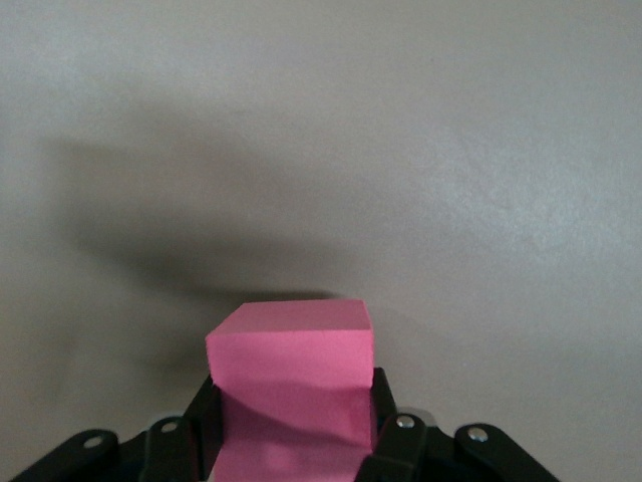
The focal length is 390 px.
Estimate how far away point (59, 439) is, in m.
0.25
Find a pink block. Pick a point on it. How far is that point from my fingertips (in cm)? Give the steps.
Where the fingertips would meet: at (297, 384), depth ≈ 16.4 cm
Pink block: at (293, 362), depth ≈ 13.9 cm
Ahead = object depth − fingertip depth = 13.9 − 16.4 = -2.5 cm
Right of the fingertips ≈ 0.0 cm
Down from the fingertips ≈ -1.7 cm
Straight-line distance = √(ahead² + right² + down²) = √((-2.5)² + 0.0² + (-1.7)²) = 3.0 cm
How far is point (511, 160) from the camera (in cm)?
21.2
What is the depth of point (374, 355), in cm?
22.3
